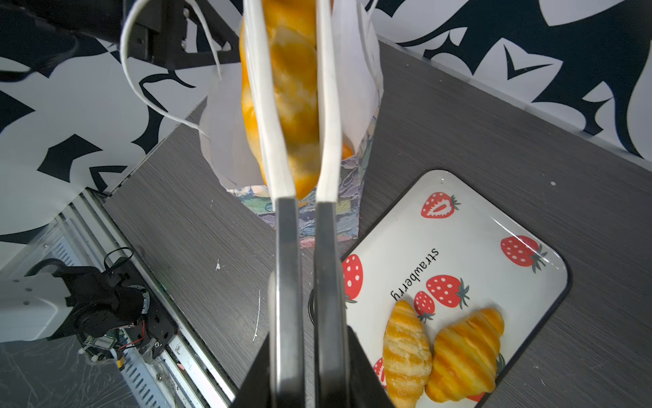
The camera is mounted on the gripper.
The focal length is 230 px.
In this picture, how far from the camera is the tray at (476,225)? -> 0.393 meters
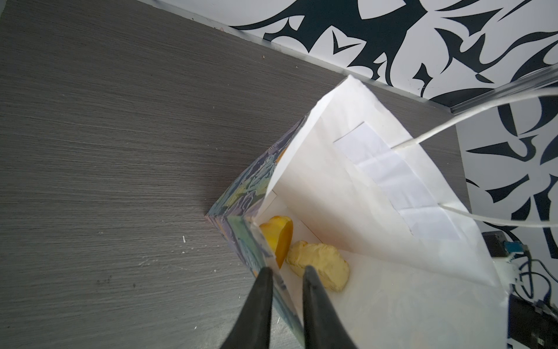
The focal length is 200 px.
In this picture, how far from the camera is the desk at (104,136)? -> 0.278 meters
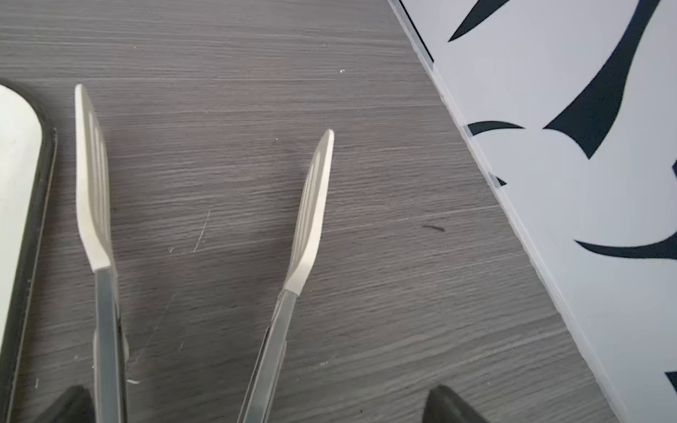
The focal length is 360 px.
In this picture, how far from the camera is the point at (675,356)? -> 0.303 meters
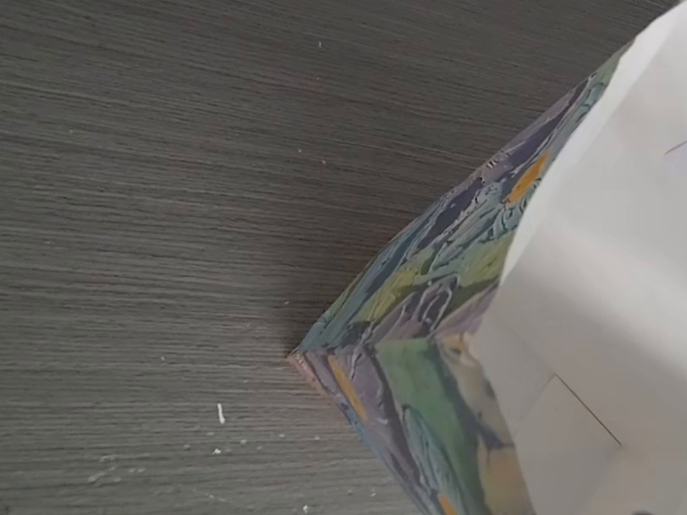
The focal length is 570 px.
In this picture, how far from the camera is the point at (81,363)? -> 0.322 meters
